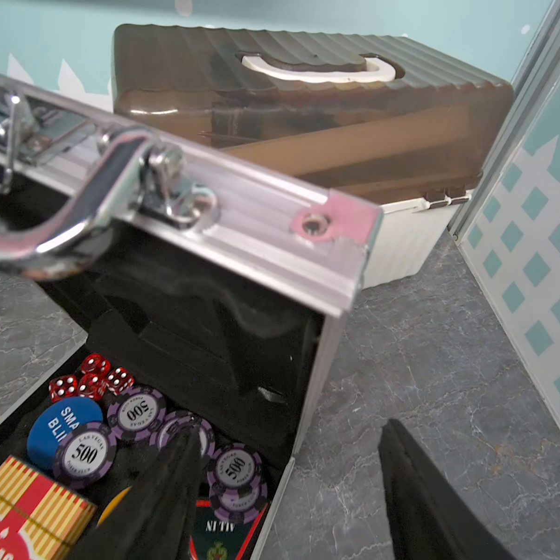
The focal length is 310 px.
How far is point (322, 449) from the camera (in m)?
0.27
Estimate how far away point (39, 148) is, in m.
0.09
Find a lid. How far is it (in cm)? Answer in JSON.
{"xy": [373, 117], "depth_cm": 23.5}
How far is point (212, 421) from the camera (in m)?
0.24
